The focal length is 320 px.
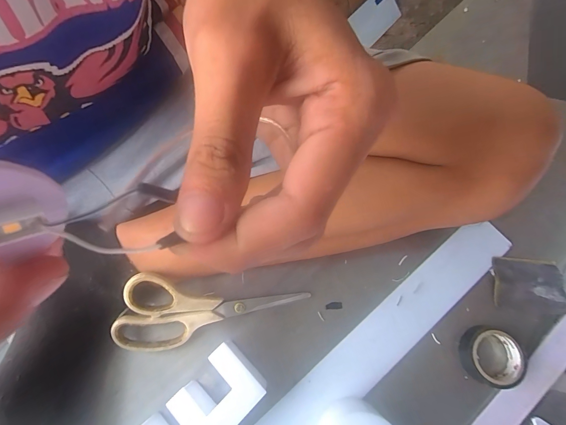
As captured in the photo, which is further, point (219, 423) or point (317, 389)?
point (317, 389)

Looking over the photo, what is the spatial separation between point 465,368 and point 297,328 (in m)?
0.17

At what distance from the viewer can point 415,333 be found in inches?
12.75

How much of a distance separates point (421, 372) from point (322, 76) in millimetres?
321

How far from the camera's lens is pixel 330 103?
9.3cm

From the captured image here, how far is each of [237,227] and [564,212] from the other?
42.6cm

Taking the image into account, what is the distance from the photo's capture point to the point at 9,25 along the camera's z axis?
173 mm

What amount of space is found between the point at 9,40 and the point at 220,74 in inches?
6.90

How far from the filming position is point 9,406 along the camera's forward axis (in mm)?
243

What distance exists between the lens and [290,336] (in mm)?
324

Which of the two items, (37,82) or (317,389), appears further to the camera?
(317,389)

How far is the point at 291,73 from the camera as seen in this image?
3.87 inches

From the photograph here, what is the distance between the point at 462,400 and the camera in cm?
29.8

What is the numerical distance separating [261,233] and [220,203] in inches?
0.57

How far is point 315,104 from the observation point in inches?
3.79

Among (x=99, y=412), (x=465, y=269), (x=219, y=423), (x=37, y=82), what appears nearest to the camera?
(x=37, y=82)

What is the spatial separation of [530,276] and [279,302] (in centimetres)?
26.2

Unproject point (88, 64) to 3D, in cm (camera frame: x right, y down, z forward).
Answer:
(-14.1, -10.7, 23.0)

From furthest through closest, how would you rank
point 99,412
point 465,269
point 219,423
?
point 465,269 → point 99,412 → point 219,423

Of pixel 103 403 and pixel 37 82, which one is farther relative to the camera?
pixel 103 403

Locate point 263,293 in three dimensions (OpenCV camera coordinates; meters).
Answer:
(-0.021, 0.085, 0.332)

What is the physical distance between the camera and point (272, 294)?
0.33 meters

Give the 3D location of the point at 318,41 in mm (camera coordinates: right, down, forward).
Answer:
(10, -50, 93)
